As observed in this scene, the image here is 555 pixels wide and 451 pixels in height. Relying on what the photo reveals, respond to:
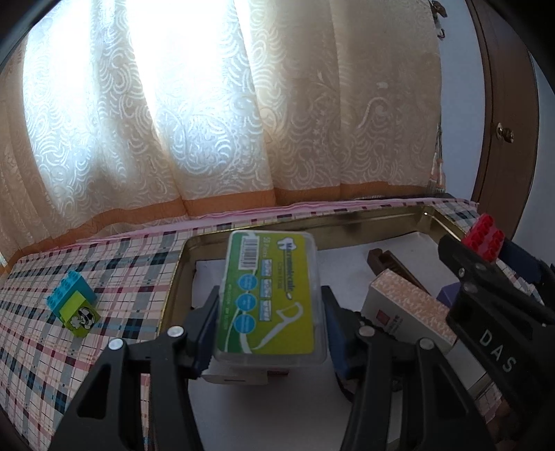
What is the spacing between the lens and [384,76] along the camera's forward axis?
0.667 ft

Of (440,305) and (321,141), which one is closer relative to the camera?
(440,305)

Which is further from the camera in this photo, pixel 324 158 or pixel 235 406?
pixel 324 158

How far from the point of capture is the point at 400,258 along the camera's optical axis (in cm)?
20.3

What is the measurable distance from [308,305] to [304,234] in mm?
44

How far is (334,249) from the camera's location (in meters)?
0.228

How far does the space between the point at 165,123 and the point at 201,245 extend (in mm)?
181

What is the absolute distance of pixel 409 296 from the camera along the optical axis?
0.390ft

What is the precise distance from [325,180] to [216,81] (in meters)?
0.213

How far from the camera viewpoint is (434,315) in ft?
0.333

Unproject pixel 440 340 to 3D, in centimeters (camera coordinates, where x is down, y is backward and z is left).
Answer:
(6.4, -9.0, -10.6)

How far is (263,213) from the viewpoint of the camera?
309 millimetres

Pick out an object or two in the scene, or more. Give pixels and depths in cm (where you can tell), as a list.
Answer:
- desk [31, 350]
- patterned pink carton [412, 312]: 10.9 cm

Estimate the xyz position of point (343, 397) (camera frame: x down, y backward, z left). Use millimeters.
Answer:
(107, -106, -49)

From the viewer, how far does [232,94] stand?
21.2cm

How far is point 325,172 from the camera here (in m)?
0.303

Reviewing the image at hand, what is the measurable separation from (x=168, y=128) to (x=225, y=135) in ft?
0.267
